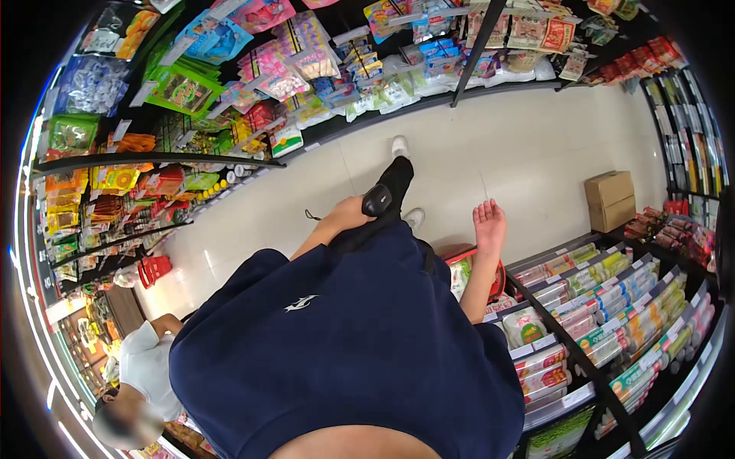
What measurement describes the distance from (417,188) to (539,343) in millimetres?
1120

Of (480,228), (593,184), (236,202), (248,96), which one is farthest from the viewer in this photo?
(236,202)

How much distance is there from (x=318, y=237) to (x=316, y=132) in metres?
1.07

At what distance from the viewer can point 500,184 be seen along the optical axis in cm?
127.5

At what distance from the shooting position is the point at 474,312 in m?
0.47

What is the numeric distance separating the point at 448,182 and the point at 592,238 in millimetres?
1181

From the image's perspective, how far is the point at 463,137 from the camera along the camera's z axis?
4.169ft

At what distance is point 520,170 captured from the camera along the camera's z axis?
121.3cm

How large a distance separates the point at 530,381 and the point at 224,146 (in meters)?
1.79

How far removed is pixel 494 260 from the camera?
1.585ft

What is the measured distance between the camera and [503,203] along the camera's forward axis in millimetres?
1301

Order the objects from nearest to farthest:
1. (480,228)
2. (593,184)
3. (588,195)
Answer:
(480,228), (593,184), (588,195)

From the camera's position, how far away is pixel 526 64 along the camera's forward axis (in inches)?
30.21

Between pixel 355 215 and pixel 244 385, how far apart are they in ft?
1.52

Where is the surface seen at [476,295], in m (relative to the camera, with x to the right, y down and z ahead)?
(0.225, 0.111, 0.481)

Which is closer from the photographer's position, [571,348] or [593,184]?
[571,348]

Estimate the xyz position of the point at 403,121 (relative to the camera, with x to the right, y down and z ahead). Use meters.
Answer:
(0.176, -0.757, 1.308)

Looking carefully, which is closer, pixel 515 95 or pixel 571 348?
pixel 571 348

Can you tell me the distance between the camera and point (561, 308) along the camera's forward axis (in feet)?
2.49

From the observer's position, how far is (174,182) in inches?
38.22

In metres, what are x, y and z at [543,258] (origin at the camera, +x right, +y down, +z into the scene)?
(1.086, 0.089, 1.238)

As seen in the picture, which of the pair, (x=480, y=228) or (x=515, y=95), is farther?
(x=515, y=95)

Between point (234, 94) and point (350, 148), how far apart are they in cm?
84.4
